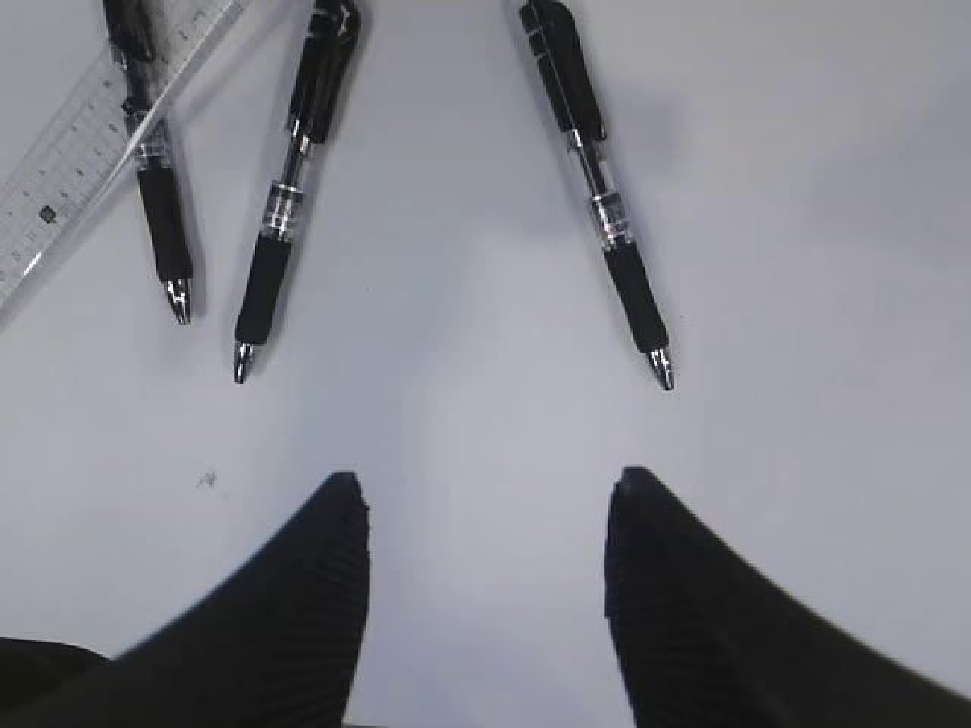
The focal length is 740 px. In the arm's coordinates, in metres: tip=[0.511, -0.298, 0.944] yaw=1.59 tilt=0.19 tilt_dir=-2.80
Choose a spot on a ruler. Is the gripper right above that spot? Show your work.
Ruler: pixel (82, 150)
Spot straight below the gripper: (497, 303)
Offset right in the image ~ -0.143 m
Offset up in the image ~ 0.053 m
Image right, in the arm's axes = (cos(yaw), sin(yaw)) = (cos(1.59), sin(1.59)) = (-0.019, 1.000)
Image up, in the arm's axes = (-sin(yaw), cos(yaw)) = (-1.000, -0.019)
Move = offset right * image right + offset up * image up = -0.143 * (-0.019, 1.000) + 0.053 * (-1.000, -0.019) = (-0.050, -0.144) m
Target = tip + move = (0.511, -0.298) + (-0.050, -0.144) = (0.461, -0.442) m
Length of the move = sqrt((-0.050)**2 + (-0.144)**2) = 0.152 m
Lined up (within 0.02 m)? 0.152 >= 0.02, so no
